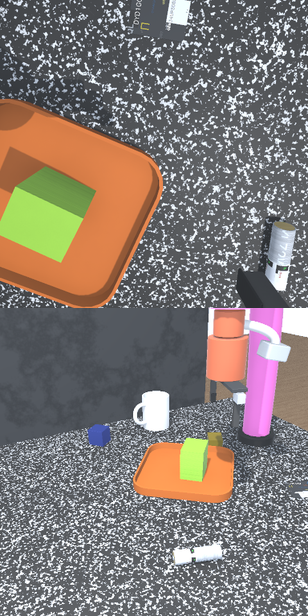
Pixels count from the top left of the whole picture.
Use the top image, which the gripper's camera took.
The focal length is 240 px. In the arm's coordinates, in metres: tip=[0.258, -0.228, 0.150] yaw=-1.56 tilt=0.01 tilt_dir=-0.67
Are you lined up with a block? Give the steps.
Block: at (45, 212)
Going straight down, the gripper lands at: (124, 172)
Gap right in the image ≈ -0.060 m
Gap up in the image ≈ -0.016 m
Image right, in the arm's axes = (cos(yaw), sin(yaw)) = (cos(-1.56), sin(-1.56)) = (0.011, -1.000)
Image up, in the arm's axes = (-sin(yaw), cos(yaw)) = (1.000, 0.011)
Move = gap right · image right + gap up · image up = -0.060 · (0.011, -1.000) + (-0.016) · (1.000, 0.011) = (-0.017, 0.060) m
New position = tip + move = (0.258, -0.228) + (-0.017, 0.060) = (0.241, -0.168) m
Distance to move = √((-0.017)² + 0.060²) = 0.062 m
Lined up (within 0.02 m)? 0.062 ≥ 0.02, so no
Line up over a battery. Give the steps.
Battery: at (279, 254)
Going straight down, the gripper lands at: (124, 172)
Gap right in the image ≈ 0.164 m
Gap up in the image ≈ -0.079 m
Image right, in the arm's axes = (cos(yaw), sin(yaw)) = (cos(-1.56), sin(-1.56)) = (0.011, -1.000)
Image up, in the arm's axes = (-sin(yaw), cos(yaw)) = (1.000, 0.011)
Move = gap right · image right + gap up · image up = 0.164 · (0.011, -1.000) + (-0.079) · (1.000, 0.011) = (-0.077, -0.165) m
New position = tip + move = (0.258, -0.228) + (-0.077, -0.165) = (0.181, -0.393) m
Distance to move = √((-0.077)² + (-0.165)²) = 0.182 m
Already lined up (within 0.02 m)? 0.182 ≥ 0.02, so no
